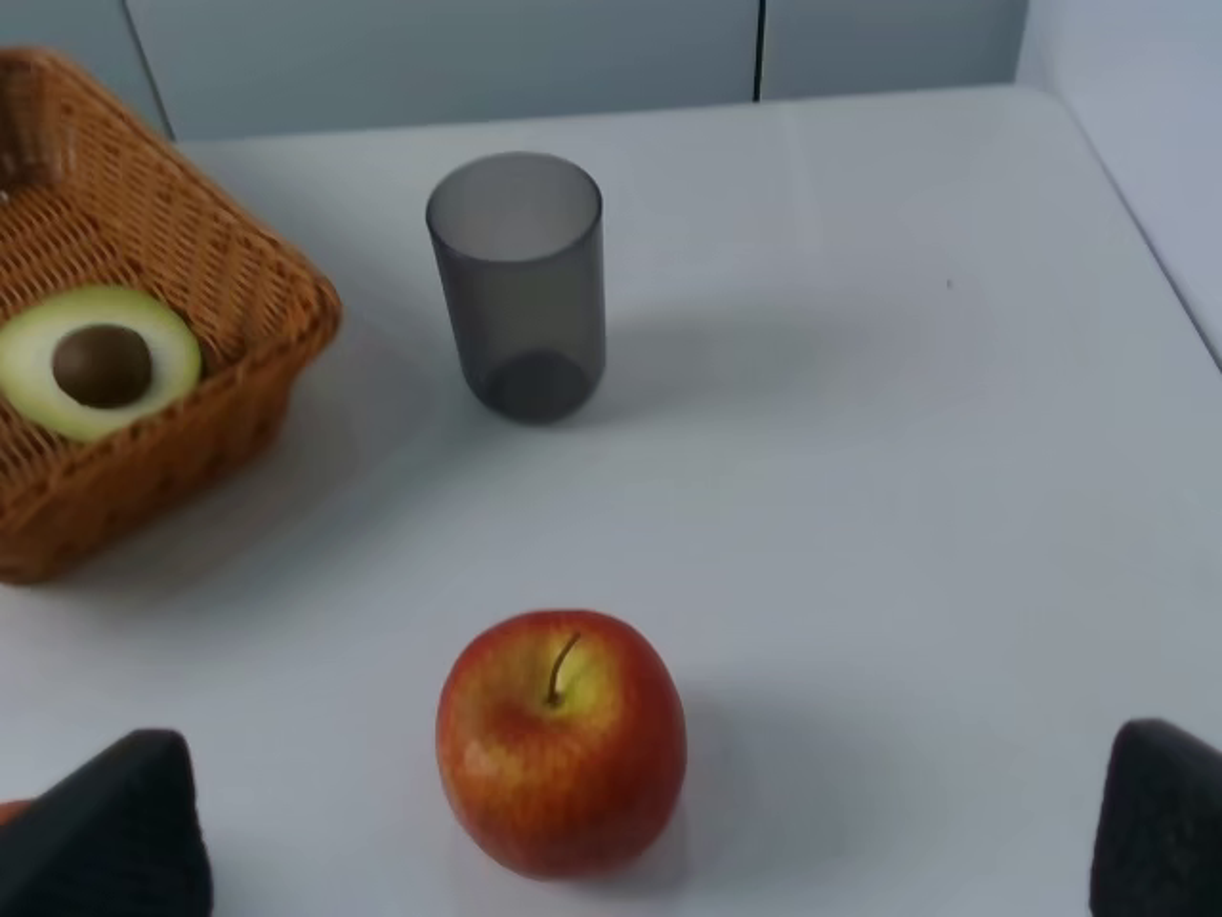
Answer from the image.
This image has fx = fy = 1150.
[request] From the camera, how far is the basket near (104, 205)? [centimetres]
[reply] roughly 58.3 centimetres
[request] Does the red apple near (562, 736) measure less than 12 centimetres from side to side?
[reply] yep
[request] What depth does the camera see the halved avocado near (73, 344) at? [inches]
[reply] roughly 18.2 inches
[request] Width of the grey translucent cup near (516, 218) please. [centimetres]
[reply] roughly 6.4 centimetres
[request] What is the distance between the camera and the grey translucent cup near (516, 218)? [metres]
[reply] roughly 0.497 metres
